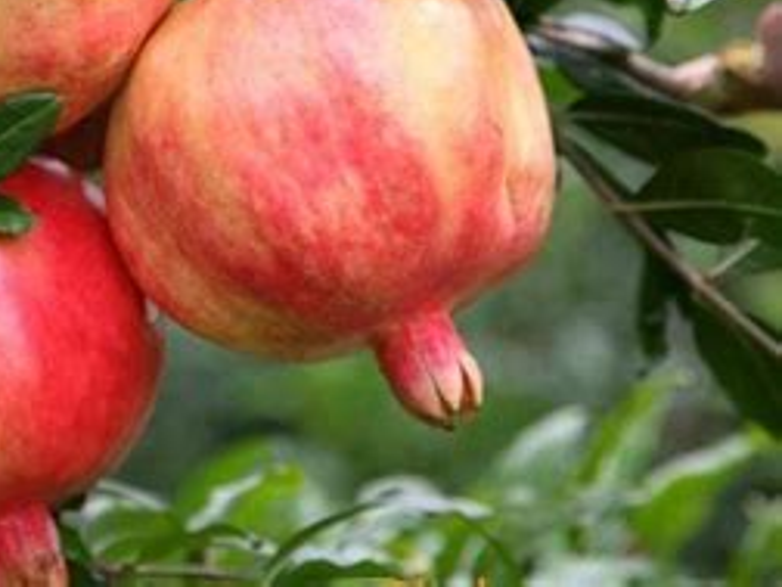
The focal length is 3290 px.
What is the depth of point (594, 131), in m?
0.797
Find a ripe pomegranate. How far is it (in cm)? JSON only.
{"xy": [336, 159], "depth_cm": 65.3}
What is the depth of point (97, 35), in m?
0.677
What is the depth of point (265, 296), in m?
0.668
